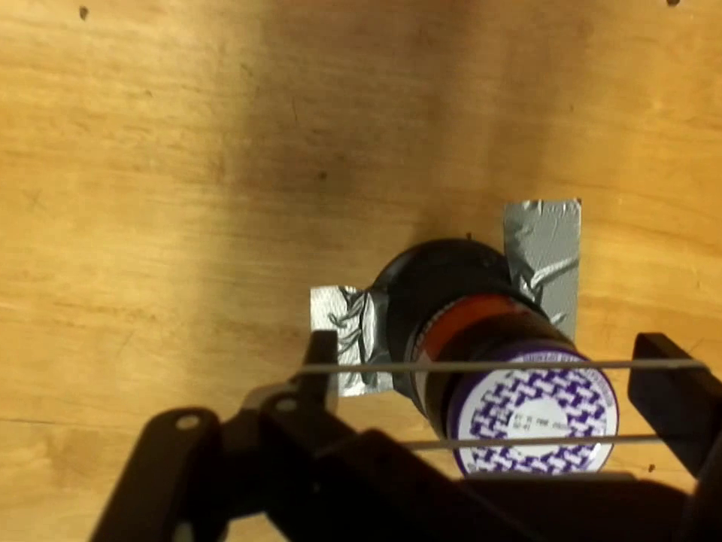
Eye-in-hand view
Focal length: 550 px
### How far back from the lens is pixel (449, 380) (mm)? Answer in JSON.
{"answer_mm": 211}

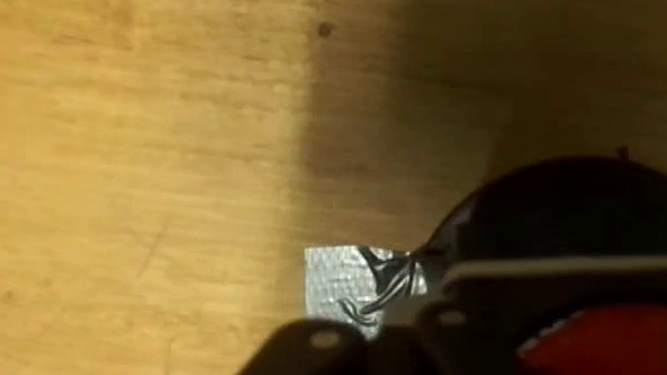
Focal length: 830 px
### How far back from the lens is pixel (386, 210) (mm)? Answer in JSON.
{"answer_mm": 247}

